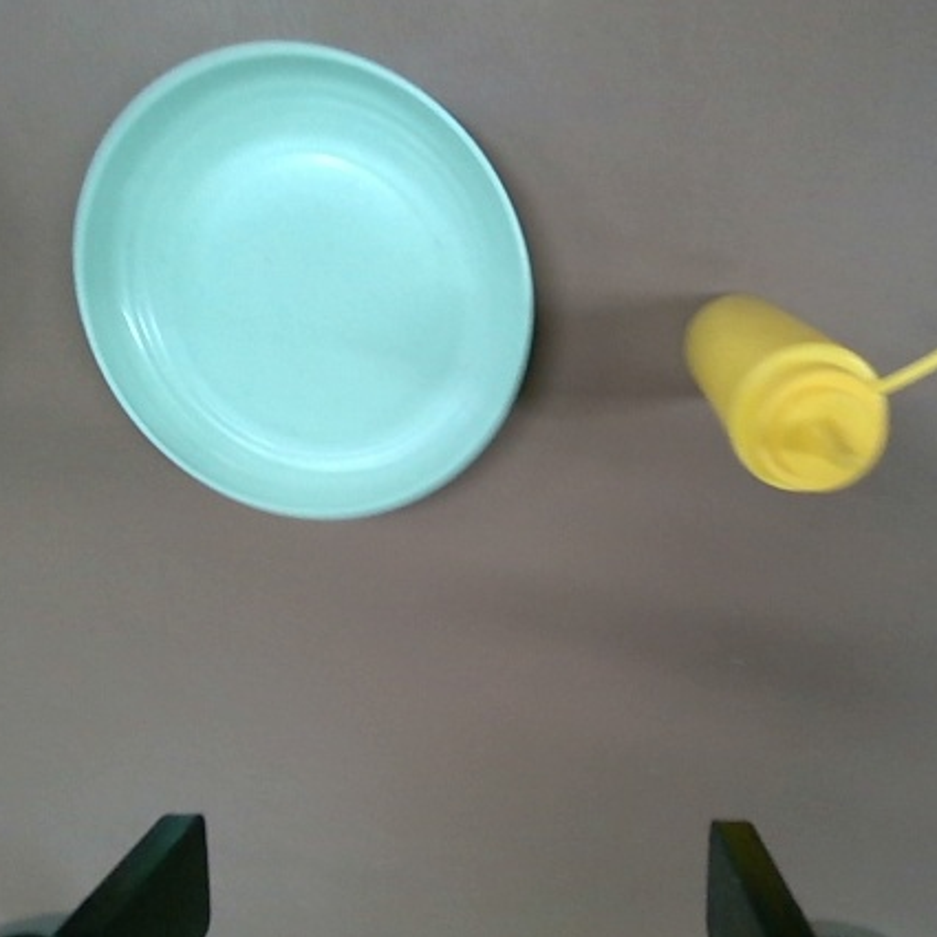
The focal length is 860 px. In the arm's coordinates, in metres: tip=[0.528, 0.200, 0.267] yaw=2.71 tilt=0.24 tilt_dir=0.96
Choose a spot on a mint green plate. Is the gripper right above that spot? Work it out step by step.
Mint green plate: pixel (300, 254)
Spot straight below the gripper: (518, 458)
Offset right in the image ≈ -0.096 m
Offset up in the image ≈ 0.097 m
Image right, in the arm's axes = (cos(yaw), sin(yaw)) = (cos(2.71), sin(2.71)) = (-0.908, 0.418)
Image up, in the arm's axes = (-sin(yaw), cos(yaw)) = (-0.418, -0.908)
Move = offset right · image right + offset up · image up = -0.096 · (-0.908, 0.418) + 0.097 · (-0.418, -0.908) = (0.047, -0.128) m
Goal = tip + move = (0.528, 0.200) + (0.047, -0.128) = (0.575, 0.072) m
Length of the move = √(0.047² + (-0.128)²) = 0.136 m
Lined up (within 0.02 m)? 0.136 ≥ 0.02, so no
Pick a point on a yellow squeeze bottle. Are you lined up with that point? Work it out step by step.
Yellow squeeze bottle: pixel (799, 402)
Spot straight below the gripper: (518, 458)
Offset right in the image ≈ 0.090 m
Offset up in the image ≈ 0.059 m
Image right, in the arm's axes = (cos(yaw), sin(yaw)) = (cos(2.71), sin(2.71)) = (-0.908, 0.418)
Image up, in the arm's axes = (-sin(yaw), cos(yaw)) = (-0.418, -0.908)
Move = offset right · image right + offset up · image up = 0.090 · (-0.908, 0.418) + 0.059 · (-0.418, -0.908) = (-0.106, -0.016) m
Goal = tip + move = (0.528, 0.200) + (-0.106, -0.016) = (0.422, 0.184) m
Length of the move = √((-0.106)² + (-0.016)²) = 0.107 m
Lined up (within 0.02 m)? 0.107 ≥ 0.02, so no
